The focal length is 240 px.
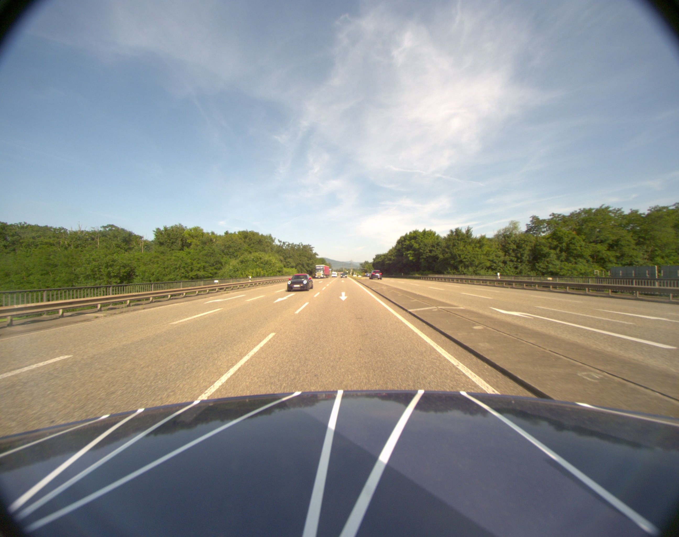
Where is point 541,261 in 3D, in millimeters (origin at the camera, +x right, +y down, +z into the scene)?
(34963, -1757, 41650)

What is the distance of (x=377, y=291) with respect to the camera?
662 inches

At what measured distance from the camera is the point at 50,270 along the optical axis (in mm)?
48247

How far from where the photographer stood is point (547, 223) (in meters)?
44.6

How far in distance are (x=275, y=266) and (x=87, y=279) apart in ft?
125

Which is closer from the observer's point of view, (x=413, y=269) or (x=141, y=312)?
(x=141, y=312)

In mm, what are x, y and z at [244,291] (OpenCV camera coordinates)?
(-8688, 1873, 21458)

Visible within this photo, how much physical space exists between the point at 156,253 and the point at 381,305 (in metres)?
60.9

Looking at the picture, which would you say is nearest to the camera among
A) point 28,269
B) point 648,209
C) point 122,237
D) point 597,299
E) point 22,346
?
point 22,346

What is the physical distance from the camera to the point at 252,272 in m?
44.2

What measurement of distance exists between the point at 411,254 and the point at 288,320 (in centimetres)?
5396

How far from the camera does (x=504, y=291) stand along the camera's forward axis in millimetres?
18242

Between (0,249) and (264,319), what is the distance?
116 meters

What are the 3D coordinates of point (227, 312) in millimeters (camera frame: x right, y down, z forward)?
(-4971, 1793, 10473)

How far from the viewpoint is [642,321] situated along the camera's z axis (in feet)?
24.3

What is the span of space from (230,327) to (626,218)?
64433 mm

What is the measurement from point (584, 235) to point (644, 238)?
7.57 meters

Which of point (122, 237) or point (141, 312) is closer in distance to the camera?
point (141, 312)

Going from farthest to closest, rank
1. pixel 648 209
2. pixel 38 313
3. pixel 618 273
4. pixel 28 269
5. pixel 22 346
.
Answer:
pixel 28 269 > pixel 648 209 > pixel 618 273 > pixel 38 313 > pixel 22 346

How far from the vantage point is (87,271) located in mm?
45029

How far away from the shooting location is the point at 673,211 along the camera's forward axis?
38.0 meters

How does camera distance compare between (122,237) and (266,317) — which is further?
(122,237)

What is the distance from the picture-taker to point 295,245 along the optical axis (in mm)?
68264
